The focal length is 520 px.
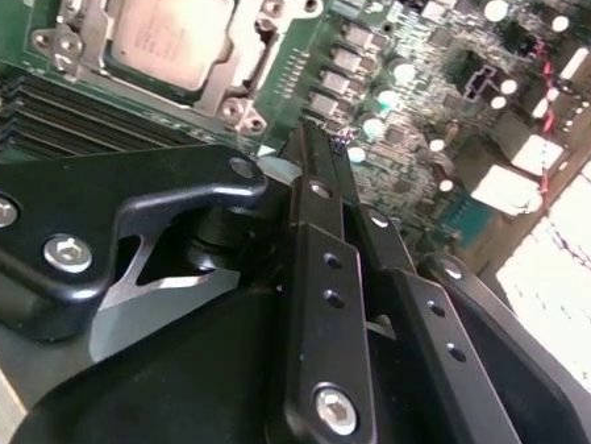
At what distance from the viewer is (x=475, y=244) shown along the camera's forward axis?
246 mm

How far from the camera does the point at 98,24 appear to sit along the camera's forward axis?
19.4cm

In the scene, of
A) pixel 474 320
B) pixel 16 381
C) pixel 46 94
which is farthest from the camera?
pixel 46 94

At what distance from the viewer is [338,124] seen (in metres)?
0.228

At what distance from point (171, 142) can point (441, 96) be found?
120mm

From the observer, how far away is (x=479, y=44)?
21.0cm

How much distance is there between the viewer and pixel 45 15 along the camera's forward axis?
19.9 cm

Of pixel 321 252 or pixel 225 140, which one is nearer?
pixel 321 252

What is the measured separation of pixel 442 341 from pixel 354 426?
2.7 centimetres

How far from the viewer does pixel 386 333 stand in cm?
9.4

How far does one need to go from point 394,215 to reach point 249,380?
0.194 metres

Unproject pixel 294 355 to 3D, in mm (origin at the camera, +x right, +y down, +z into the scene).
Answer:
(0, 18, 70)

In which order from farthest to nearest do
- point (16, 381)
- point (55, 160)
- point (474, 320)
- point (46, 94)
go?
point (46, 94)
point (474, 320)
point (55, 160)
point (16, 381)

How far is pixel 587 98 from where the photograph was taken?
8.15 inches

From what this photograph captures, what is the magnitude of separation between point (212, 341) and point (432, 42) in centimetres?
17.4

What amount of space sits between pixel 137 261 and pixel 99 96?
0.481ft

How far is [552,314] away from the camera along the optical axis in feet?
0.636

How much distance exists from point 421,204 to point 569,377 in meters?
0.159

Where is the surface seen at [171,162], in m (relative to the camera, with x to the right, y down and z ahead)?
(-0.024, -0.012, 0.101)

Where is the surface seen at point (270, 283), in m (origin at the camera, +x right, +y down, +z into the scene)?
(-0.005, 0.011, 0.098)

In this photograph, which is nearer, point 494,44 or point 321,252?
point 321,252

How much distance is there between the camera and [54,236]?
72 mm

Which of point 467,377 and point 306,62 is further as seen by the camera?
point 306,62
